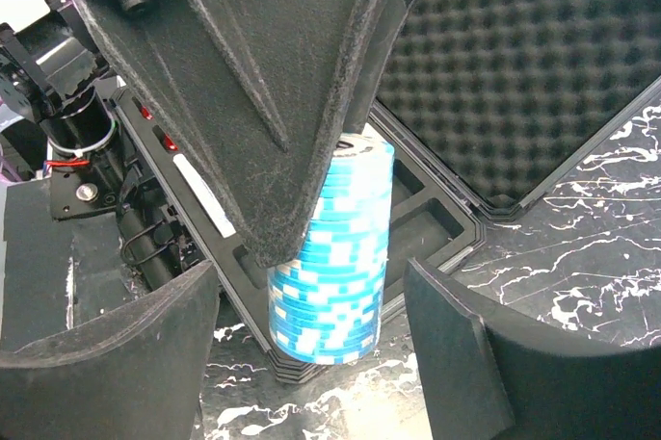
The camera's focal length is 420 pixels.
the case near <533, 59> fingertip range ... 32.0 cm
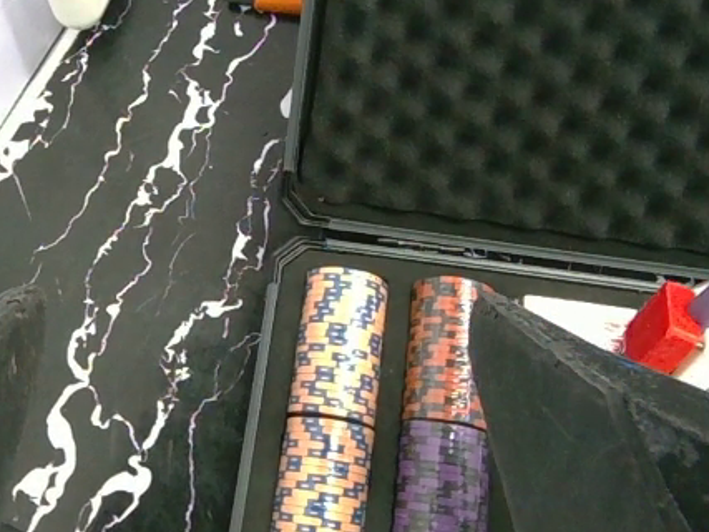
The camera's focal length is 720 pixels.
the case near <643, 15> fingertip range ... 26.9 cm
